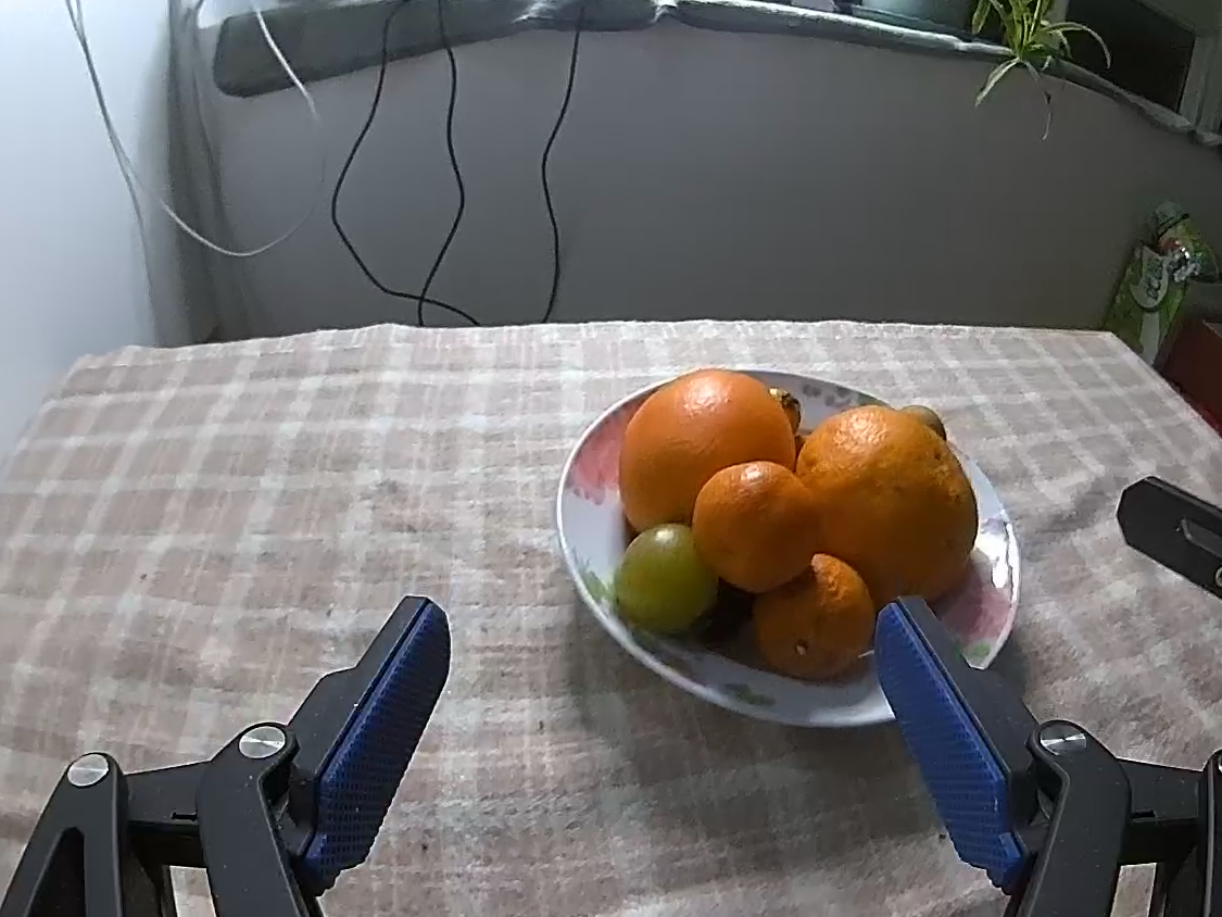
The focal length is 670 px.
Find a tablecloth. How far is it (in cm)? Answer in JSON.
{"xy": [242, 488], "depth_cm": 26.1}
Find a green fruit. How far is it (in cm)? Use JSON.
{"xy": [666, 577], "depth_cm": 19.2}
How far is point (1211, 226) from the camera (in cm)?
77.0
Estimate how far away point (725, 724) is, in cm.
19.7
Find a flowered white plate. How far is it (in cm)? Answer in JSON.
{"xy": [590, 515], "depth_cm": 23.7}
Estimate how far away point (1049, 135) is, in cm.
65.0
